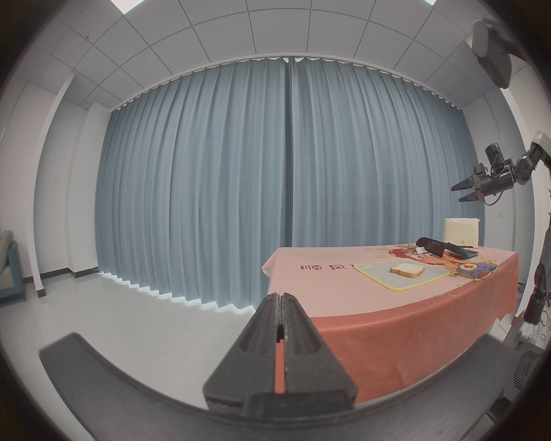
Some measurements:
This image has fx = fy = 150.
### What's the 3D distance the spot at [294, 174] to the spot at [335, 142]?
a) 502 millimetres
b) 336 millimetres
a

### What's the depth to the spot at [343, 153]?
a) 1213 millimetres
b) 1829 millimetres
a

### Quick one: how much further out is the spot at [389, 164] than the spot at [353, 274]?
a) 541 millimetres
b) 838 millimetres
b

